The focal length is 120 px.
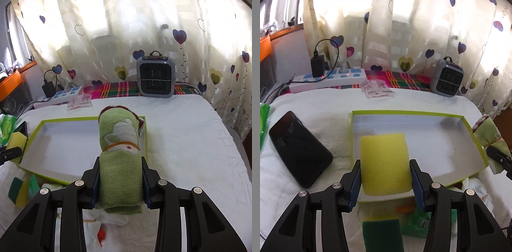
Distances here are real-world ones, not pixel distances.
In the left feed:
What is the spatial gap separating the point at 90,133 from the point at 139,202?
8.35 inches

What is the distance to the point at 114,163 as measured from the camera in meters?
0.092

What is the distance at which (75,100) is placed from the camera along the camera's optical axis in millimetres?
374

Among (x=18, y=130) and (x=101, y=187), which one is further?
(x=18, y=130)

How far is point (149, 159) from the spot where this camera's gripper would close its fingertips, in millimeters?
96

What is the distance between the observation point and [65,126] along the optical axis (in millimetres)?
276

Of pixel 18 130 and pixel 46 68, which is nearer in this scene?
pixel 18 130

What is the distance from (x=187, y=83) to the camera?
456 millimetres

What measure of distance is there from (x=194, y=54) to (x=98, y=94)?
0.412 m

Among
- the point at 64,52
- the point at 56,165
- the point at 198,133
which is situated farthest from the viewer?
the point at 64,52

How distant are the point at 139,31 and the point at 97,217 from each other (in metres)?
0.495

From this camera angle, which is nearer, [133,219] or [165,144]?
[133,219]

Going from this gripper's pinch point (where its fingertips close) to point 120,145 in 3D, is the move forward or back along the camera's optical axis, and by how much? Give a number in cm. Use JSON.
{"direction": "back", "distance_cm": 2.4}

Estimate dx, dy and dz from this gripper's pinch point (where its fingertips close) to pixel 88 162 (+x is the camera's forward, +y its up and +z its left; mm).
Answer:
(78, -27, 64)

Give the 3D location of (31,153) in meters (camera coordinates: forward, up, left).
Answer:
(0.224, -0.068, 0.235)

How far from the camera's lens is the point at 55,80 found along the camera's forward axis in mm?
443

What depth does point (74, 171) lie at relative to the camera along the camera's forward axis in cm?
19.4

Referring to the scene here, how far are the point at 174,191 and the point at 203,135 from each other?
21.7cm

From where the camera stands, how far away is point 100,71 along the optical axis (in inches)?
17.66

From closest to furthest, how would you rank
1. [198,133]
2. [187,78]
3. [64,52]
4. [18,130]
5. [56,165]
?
[56,165], [198,133], [18,130], [64,52], [187,78]

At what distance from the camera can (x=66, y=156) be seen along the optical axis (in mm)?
218

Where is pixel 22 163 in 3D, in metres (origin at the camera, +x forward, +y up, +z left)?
(0.186, -0.085, 0.239)

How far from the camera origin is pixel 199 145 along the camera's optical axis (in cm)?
21.4

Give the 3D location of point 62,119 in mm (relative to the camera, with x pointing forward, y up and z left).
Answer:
(265, 18, 157)

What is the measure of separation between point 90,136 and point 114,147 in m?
0.166

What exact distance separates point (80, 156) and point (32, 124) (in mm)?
270

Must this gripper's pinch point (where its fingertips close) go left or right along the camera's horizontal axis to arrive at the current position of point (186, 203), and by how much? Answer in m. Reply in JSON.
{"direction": "right", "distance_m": 0.049}
